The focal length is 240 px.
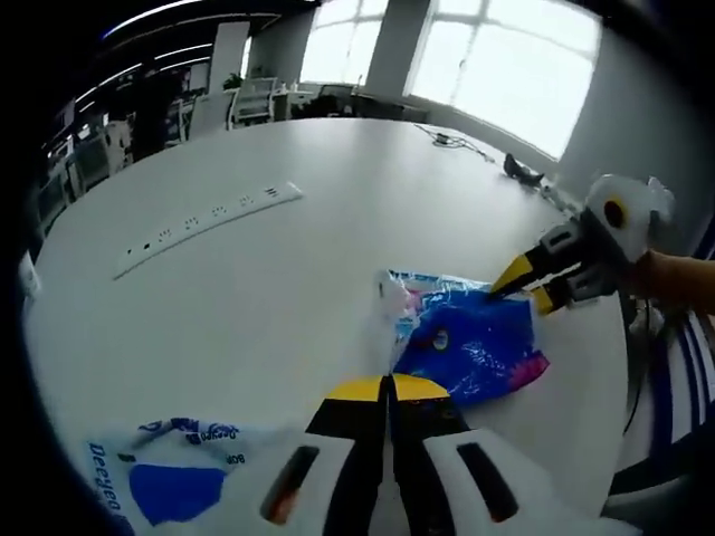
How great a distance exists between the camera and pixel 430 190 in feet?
1.372

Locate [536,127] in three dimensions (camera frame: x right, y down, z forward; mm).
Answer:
(1340, -1252, 1392)

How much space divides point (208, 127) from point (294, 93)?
4.723ft

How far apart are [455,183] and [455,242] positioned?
250 millimetres

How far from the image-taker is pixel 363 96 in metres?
2.002

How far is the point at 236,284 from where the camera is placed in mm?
187

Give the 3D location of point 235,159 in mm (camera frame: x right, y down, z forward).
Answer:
(-302, -240, 381)

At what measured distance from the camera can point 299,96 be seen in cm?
217.6

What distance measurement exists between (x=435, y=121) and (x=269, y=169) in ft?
7.288

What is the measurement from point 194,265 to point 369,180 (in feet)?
1.008

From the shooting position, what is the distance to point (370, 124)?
2.665 feet

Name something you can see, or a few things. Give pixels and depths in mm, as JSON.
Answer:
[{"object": "round white table", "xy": [279, 279], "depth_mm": 203}]

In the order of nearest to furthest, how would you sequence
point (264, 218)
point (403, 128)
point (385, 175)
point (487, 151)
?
point (264, 218)
point (385, 175)
point (403, 128)
point (487, 151)

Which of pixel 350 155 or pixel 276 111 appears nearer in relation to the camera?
pixel 350 155

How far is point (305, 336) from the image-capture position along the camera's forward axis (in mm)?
171

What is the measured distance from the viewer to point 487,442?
2.08 inches

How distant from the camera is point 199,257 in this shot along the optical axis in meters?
0.196

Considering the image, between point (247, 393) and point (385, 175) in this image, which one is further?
point (385, 175)
